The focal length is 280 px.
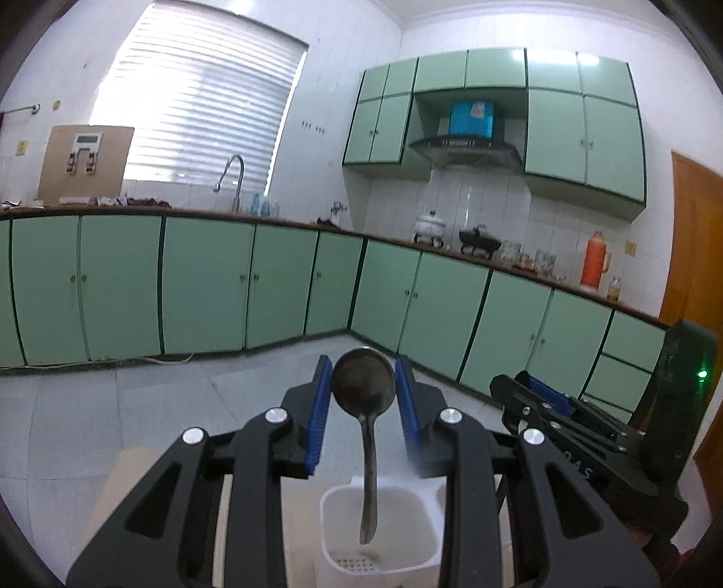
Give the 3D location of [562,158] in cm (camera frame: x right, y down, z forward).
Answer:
(112.1, -77.2, 111.6)

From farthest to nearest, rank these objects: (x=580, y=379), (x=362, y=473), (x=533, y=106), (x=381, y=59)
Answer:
(x=381, y=59), (x=533, y=106), (x=580, y=379), (x=362, y=473)

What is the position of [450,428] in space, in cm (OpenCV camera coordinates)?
(2.5, 3.7, 6.9)

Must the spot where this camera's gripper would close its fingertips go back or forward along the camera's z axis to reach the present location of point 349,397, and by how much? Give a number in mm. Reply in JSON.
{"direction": "back", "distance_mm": 22}

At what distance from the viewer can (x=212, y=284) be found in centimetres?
125.2

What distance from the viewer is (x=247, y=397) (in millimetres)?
1136

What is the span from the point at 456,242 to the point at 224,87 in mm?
2117

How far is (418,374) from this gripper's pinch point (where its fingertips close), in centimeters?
170.1

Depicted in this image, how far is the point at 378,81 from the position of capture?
195.2 cm

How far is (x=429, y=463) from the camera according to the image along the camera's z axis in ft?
0.20

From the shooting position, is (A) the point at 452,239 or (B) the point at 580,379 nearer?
(B) the point at 580,379

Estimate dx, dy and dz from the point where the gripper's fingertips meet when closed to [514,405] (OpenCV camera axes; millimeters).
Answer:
(96, 34, 17)

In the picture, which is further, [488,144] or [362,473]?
[488,144]

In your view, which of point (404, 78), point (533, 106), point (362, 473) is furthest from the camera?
point (404, 78)

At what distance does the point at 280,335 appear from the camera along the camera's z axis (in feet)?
5.47

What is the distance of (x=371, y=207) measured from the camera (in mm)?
2669

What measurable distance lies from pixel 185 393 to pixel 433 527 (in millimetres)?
1252

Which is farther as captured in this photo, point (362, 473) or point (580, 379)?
point (580, 379)

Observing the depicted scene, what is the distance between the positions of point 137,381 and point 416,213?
7.723 feet

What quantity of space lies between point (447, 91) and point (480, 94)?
24.6 cm

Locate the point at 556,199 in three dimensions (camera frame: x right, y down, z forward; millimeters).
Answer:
(1339, -675, 1502)

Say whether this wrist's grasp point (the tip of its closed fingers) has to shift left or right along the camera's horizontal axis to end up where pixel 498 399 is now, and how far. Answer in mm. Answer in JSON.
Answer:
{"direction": "right", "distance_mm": 91}

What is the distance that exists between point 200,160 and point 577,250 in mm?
2593

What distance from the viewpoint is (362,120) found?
2106 millimetres

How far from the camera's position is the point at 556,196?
1451 millimetres

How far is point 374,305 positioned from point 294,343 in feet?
2.04

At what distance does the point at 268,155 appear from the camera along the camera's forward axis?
1.79 m
